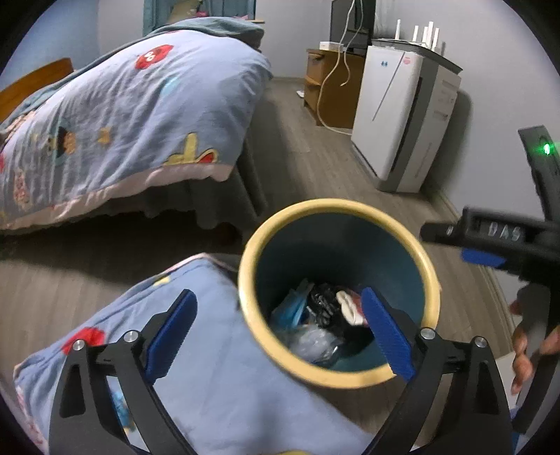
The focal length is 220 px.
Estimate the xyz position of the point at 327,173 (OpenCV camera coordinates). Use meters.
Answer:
(0.197, -0.241, 0.852)

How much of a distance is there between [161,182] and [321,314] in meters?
0.335

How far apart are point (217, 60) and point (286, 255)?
32.1 cm

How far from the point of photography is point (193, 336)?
20.5 centimetres

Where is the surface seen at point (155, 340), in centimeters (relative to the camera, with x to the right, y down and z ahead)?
(-4.8, 4.3, 6.6)

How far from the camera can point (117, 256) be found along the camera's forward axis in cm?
52.6

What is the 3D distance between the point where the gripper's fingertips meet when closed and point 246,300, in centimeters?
9.6

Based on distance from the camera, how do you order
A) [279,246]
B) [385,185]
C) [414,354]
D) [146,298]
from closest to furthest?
[414,354] → [146,298] → [279,246] → [385,185]

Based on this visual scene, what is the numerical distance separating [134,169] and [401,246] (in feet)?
1.378

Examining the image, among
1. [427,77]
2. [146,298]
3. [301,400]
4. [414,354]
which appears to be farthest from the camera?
[427,77]

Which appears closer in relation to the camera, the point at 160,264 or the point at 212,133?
the point at 212,133

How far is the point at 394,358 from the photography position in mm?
68

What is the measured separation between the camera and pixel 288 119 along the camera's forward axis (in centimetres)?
126.2

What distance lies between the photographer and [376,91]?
0.663m

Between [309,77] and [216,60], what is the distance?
133.1 centimetres

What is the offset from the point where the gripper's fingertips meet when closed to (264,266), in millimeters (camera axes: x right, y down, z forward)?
(-21, 12, 152)

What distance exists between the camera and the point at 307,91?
129.6 centimetres

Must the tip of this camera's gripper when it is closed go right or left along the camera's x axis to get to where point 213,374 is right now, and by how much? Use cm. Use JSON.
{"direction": "left", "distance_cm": 7.0}

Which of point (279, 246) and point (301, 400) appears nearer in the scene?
point (301, 400)

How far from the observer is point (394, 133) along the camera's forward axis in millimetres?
620

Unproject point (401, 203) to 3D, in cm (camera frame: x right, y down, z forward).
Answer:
(48.1, -11.2, 75.5)

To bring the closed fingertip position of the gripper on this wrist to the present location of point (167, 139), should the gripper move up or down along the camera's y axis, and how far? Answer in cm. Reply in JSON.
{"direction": "up", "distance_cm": 15.3}

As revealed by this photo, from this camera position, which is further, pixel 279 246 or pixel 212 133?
pixel 279 246

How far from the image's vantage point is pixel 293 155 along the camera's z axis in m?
0.933

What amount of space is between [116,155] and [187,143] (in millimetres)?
184

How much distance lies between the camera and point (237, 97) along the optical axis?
0.755ft

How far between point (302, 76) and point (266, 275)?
2917 millimetres
